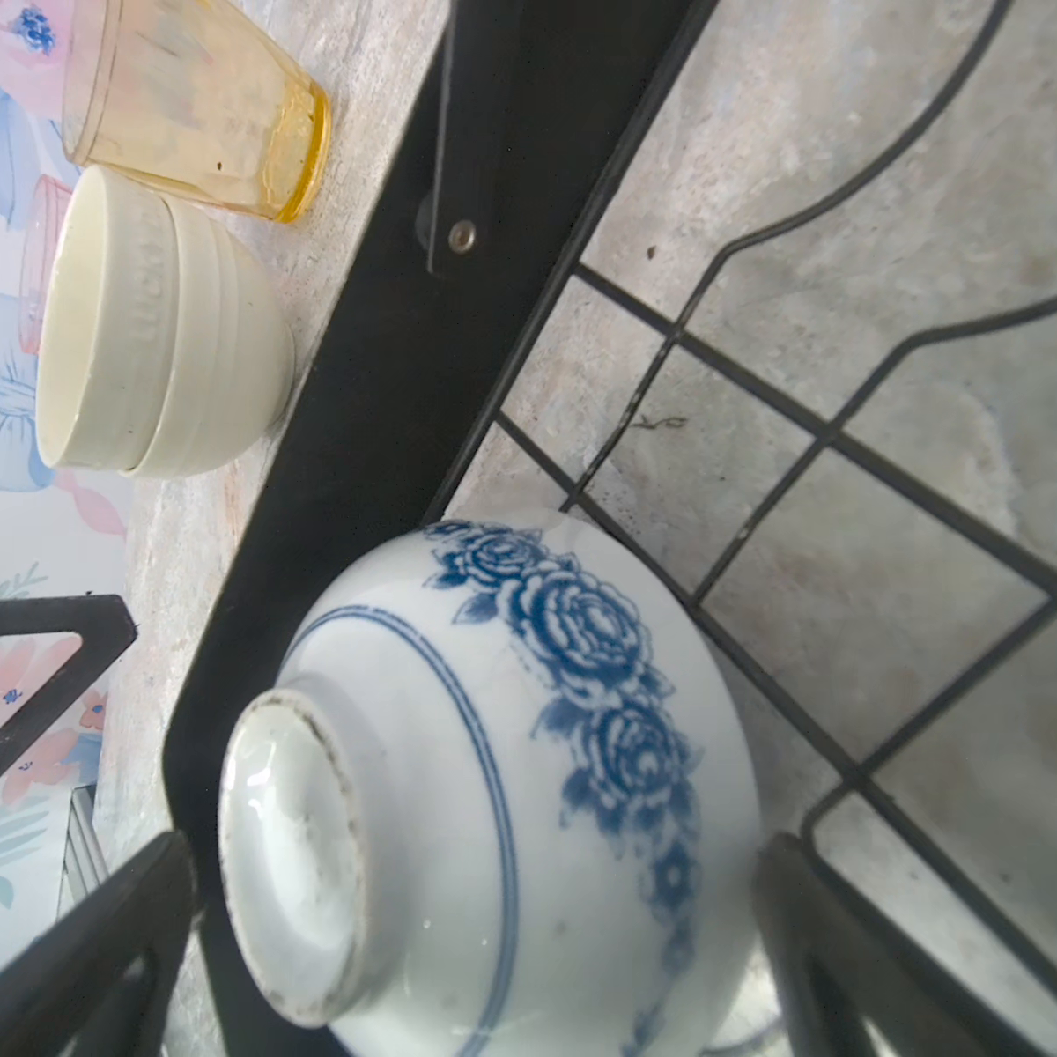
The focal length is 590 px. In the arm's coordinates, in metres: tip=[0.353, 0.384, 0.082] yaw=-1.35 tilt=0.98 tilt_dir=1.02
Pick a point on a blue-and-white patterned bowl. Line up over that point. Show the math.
Blue-and-white patterned bowl: at (493, 816)
Spot straight below the gripper: (666, 789)
Error right in the picture ~ 0.011 m (measured parallel to the ground, though from here the point appears left of the landing spot)
Error up in the picture ~ 0.011 m (measured parallel to the ground, though from here the point appears below the landing spot)
Picture right, in the arm's axes = (cos(yaw), sin(yaw)) = (cos(-1.35), sin(-1.35)) = (0.219, -0.976)
Picture up, in the arm's axes = (-sin(yaw), cos(yaw)) = (0.976, 0.219)
Move = error right * picture right + error up * picture up = 0.011 * (0.219, -0.976) + 0.011 * (0.976, 0.219) = (0.013, -0.008) m
New position = tip + move = (0.353, 0.384) + (0.013, -0.008) = (0.366, 0.376) m
Distance to move = sqrt(0.013**2 + (-0.008)**2) = 0.015 m
Lined up before moving (within 0.02 m)? 0.015 < 0.02, so yes
